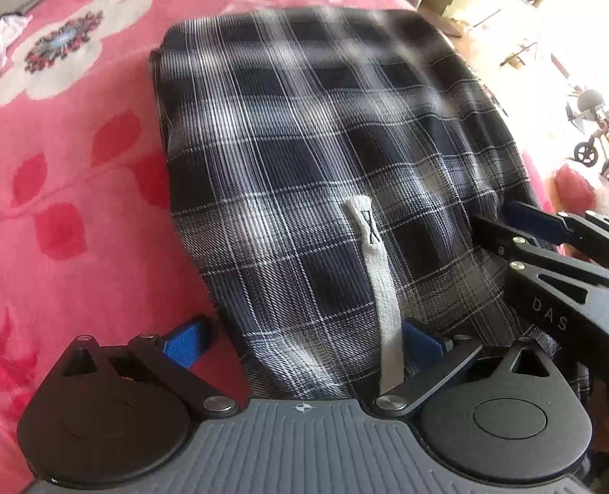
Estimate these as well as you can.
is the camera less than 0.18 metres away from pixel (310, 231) yes
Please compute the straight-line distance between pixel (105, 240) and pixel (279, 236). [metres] I'd say 0.137 metres.
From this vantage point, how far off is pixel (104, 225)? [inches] Somewhere near 7.0 inches.
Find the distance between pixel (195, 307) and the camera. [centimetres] The camera is 17.1 centimetres from pixel (195, 307).
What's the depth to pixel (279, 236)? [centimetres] Its depth is about 13.4 centimetres.
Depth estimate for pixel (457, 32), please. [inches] It's roughly 47.6 inches from the lens.
